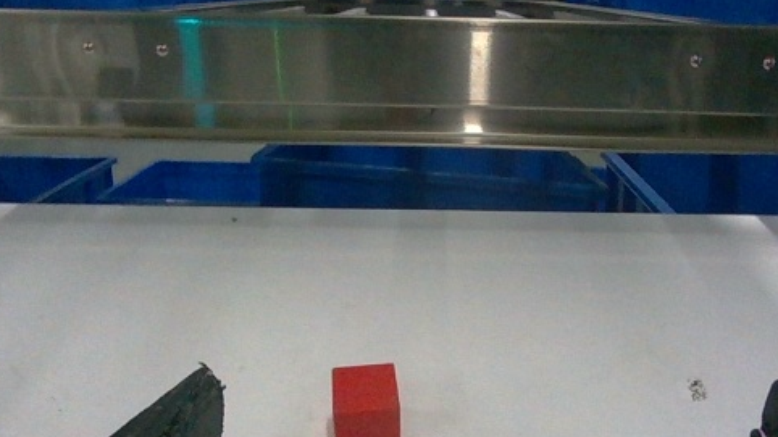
| planar TCP move to the bright-red magnetic block | Left: 4.8 centimeters / down: 16.9 centimeters. |
| approach-axis distance from the fingertips to the bright-red magnetic block | 17.9 centimeters. |
